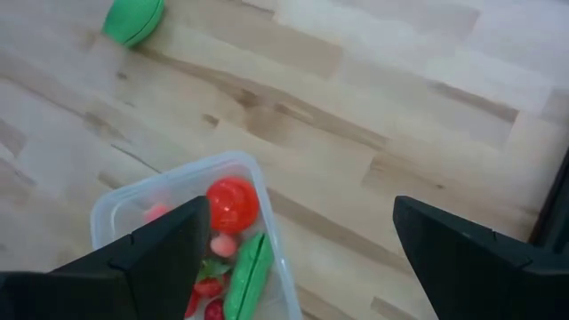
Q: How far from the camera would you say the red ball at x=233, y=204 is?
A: 0.266 m.
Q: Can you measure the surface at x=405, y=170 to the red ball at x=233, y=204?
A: 0.171 m.
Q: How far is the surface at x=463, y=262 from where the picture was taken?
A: 0.074 m.
